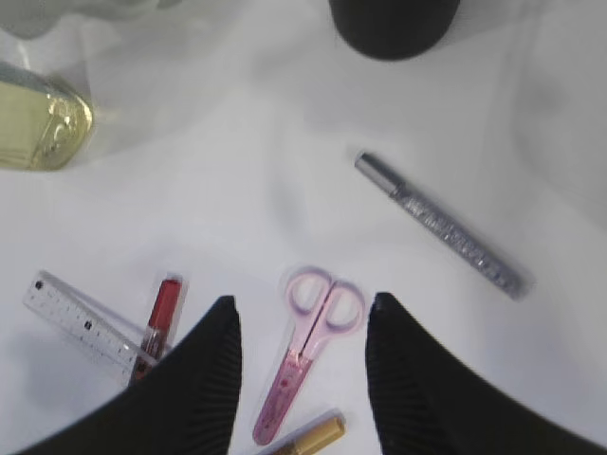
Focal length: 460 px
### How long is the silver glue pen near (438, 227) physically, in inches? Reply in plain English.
Tip to tip, the silver glue pen near (438, 227) measures about 5.2 in.

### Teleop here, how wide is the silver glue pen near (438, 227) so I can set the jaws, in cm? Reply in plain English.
The silver glue pen near (438, 227) measures 1.6 cm across.

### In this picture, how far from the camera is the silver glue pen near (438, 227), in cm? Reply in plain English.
From where the picture was taken, the silver glue pen near (438, 227) is about 29.0 cm away.

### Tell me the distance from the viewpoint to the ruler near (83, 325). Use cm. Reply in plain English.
The ruler near (83, 325) has a depth from the camera of 33.1 cm.

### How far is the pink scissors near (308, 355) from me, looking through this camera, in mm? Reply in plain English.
The estimated depth of the pink scissors near (308, 355) from the camera is 309 mm.

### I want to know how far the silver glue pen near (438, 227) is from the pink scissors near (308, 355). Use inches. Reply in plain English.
Going straight from the silver glue pen near (438, 227) to the pink scissors near (308, 355) covers 4.7 in.

